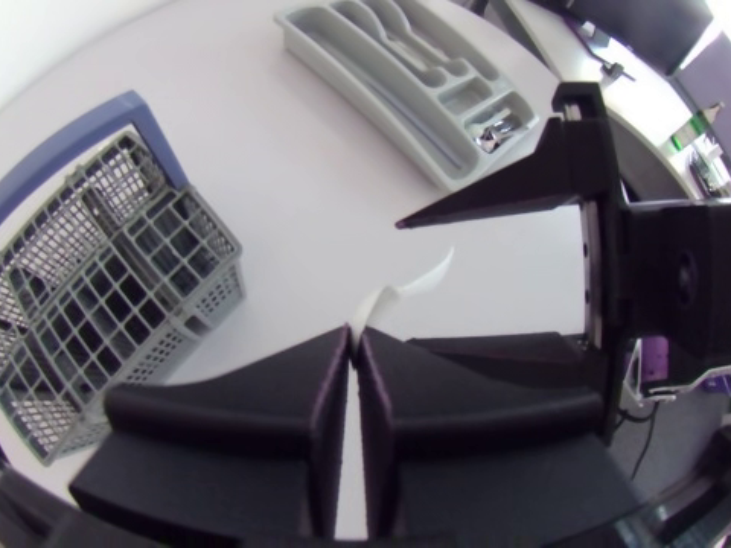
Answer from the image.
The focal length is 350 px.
Identify whichever of the spot at pixel [492, 116] and the spot at pixel [174, 180] lies farther from the camera.
Answer:
Probably the spot at pixel [492, 116].
With the spot at pixel [538, 187] as zero, what's the depth of the spot at pixel [130, 175] in centimeters?
Answer:
My estimate is 8.4 cm.
Give the depth of the spot at pixel [285, 370] relative to the camera. In centimeters, please.
Answer:
Approximately 6.4 cm.
how far apart the spot at pixel [174, 180] and the spot at pixel [512, 280]
In centimeters, please.
Answer:
Roughly 37.9 cm.
What's the camera depth reading for the spot at pixel [107, 261] in centimeters?
Answer:
About 18.0 cm from the camera.
depth of the spot at pixel [512, 280]
In centimeters, please.
Answer:
Maybe 40.4 cm.
